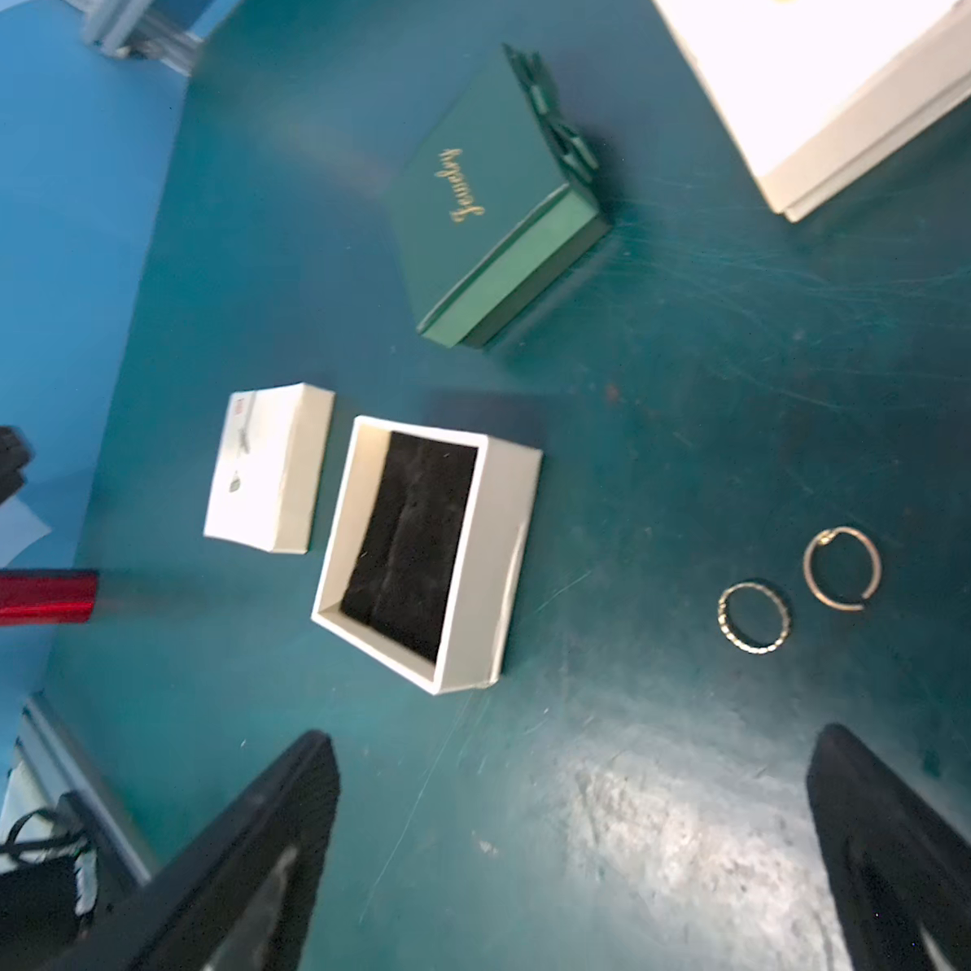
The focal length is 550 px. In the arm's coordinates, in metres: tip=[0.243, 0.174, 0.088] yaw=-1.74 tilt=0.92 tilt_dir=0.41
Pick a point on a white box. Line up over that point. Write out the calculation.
White box: at (497, 514)
Going straight down, the gripper lands at: (743, 720)
Error right in the picture ≈ -0.079 m
Error up in the picture ≈ 0.061 m
Picture right, in the arm's axes = (cos(yaw), sin(yaw)) = (cos(-1.74), sin(-1.74)) = (-0.168, -0.986)
Picture up, in the arm's axes = (-sin(yaw), cos(yaw)) = (0.986, -0.168)
Move = error right × picture right + error up × picture up = -0.079 × (-0.168, -0.986) + 0.061 × (0.986, -0.168) = (0.073, 0.068) m
Goal = tip + move = (0.243, 0.174) + (0.073, 0.068) = (0.316, 0.242) m
Distance to move = √(0.073² + 0.068²) = 0.100 m
Already lined up (within 0.02 m)? 0.100 ≥ 0.02, so no
